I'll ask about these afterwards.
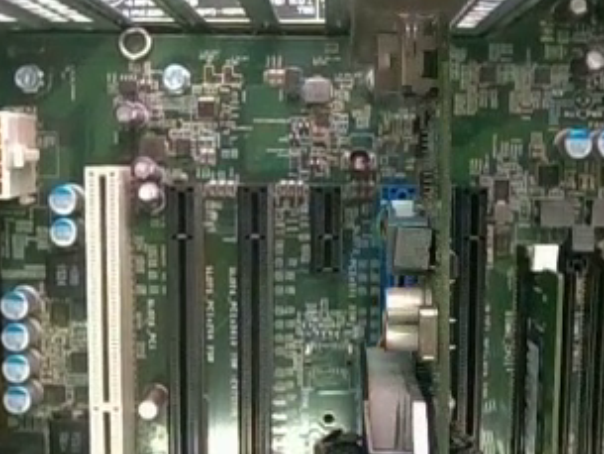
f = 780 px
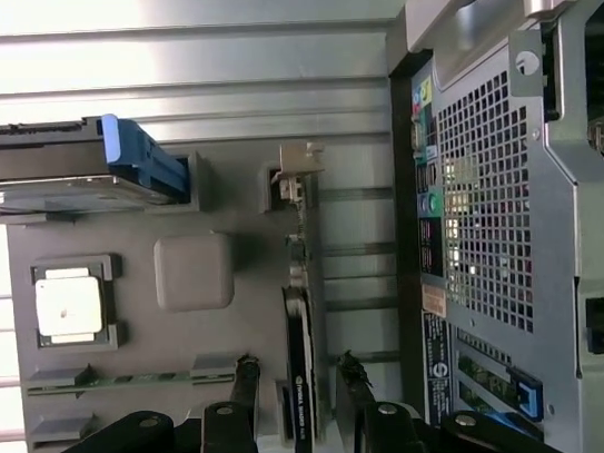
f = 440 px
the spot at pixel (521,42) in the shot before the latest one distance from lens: 8.7 in.
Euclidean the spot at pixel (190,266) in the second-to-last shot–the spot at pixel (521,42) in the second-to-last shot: 4.5 in.
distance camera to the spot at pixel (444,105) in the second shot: 10.0 in.
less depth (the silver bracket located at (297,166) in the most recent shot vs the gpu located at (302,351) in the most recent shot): The silver bracket.
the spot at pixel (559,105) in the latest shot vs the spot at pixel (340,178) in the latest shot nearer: The spot at pixel (559,105) in the latest shot.
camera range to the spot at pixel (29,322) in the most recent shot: 11.3 in.
